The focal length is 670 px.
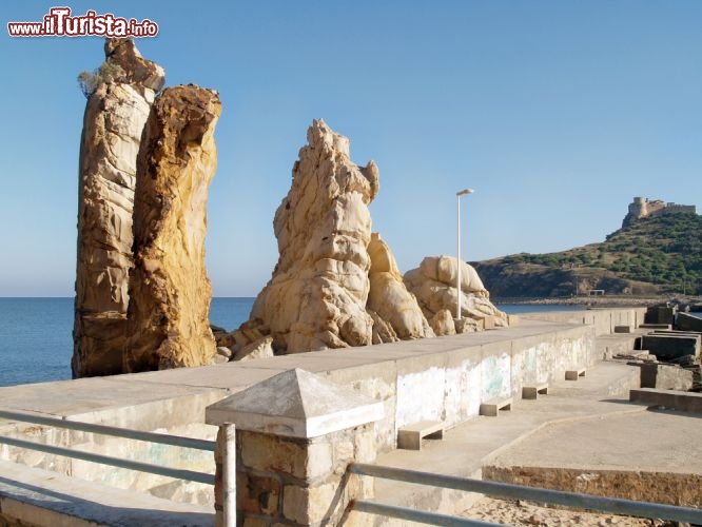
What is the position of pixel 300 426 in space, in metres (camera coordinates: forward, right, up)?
(3.23, -0.24, -0.79)

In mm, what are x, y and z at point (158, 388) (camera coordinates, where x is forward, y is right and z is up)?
(5898, -1694, -1100)

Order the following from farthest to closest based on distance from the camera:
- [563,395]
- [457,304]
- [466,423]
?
[457,304] → [563,395] → [466,423]

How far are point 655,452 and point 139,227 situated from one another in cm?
1111

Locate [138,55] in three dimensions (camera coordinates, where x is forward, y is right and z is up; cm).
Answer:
(2488, -789, 773)

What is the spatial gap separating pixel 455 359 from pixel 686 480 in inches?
121

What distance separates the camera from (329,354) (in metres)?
8.88

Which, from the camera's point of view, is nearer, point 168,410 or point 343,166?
point 168,410

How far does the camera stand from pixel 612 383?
1338cm

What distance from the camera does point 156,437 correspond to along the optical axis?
11.5ft

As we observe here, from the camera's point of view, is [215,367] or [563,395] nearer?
[215,367]

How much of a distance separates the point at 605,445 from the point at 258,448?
6011mm

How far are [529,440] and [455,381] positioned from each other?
1.22m

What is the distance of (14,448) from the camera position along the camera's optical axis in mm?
4762

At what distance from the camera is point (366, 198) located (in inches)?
1042

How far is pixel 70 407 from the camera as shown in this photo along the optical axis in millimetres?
5008

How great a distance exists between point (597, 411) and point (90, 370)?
13.5 m

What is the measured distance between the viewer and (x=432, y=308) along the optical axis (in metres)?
26.7

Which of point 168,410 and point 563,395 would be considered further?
point 563,395

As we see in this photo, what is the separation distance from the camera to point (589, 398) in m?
11.5

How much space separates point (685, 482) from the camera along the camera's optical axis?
6.86 m

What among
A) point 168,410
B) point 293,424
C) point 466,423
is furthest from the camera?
point 466,423

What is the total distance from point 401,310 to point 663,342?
30.8 ft
